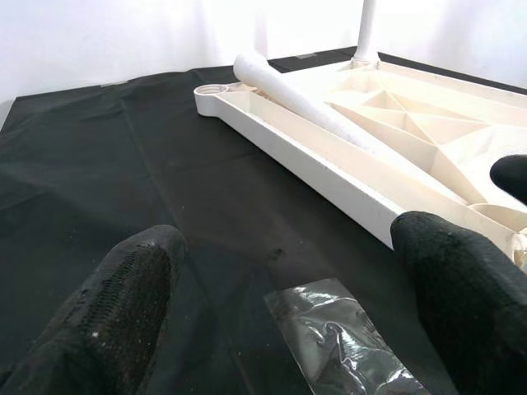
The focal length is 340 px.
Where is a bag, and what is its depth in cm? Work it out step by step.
Location: (337, 345)
Edge pixels: (306, 379), (373, 325)
Span in pixels = √((373 − 306)² + (379 − 325)²) = 86 px
Actual span ≈ 5.3 cm
Distance = focal length × actual span / span in pixels = 340 × 5.3 / 86 = 21.0 cm
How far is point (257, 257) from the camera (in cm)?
26.3
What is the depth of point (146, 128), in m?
0.460
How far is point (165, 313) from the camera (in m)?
0.085
